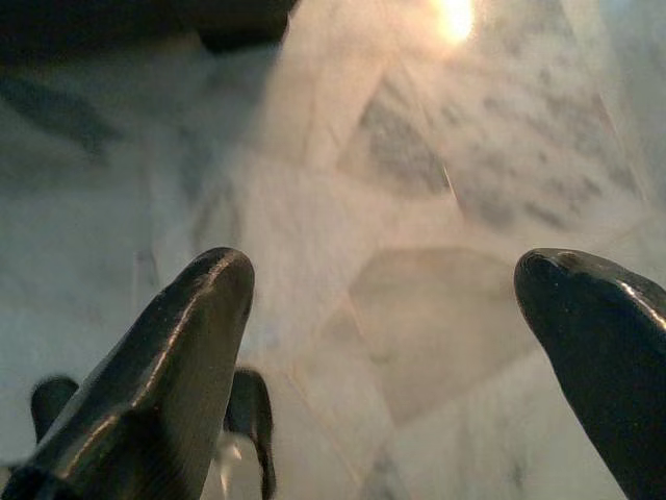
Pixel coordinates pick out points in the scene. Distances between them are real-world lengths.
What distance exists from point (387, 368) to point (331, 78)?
484mm

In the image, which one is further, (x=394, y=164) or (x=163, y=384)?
(x=394, y=164)

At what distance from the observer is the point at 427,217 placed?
2.246 feet

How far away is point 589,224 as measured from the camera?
716mm

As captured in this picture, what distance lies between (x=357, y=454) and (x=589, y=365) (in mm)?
608

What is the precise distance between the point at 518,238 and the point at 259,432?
507 mm

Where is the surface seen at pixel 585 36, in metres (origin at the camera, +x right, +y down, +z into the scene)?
(0.467, -0.384, 0.773)

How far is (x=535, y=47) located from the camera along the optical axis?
0.756 metres

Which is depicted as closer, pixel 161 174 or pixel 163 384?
pixel 163 384

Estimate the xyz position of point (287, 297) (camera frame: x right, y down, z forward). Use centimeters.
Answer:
(-7.1, 8.2, 64.2)

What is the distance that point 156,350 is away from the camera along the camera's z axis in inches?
2.43

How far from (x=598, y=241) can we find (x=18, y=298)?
3.058 feet

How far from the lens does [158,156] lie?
0.661 meters

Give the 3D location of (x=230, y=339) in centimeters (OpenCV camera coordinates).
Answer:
(-2.2, 2.0, 8.8)

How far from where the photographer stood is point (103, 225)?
638mm

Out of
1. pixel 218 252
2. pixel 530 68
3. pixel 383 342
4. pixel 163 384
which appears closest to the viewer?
pixel 163 384

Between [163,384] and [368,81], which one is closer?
[163,384]

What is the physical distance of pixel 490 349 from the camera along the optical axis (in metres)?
0.657

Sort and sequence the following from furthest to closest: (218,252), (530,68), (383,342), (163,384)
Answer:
(530,68) > (383,342) > (218,252) > (163,384)

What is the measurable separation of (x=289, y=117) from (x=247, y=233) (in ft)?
0.681

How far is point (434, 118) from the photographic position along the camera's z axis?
0.714m

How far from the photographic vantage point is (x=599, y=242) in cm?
71.3

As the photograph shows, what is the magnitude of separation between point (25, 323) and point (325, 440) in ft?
1.553
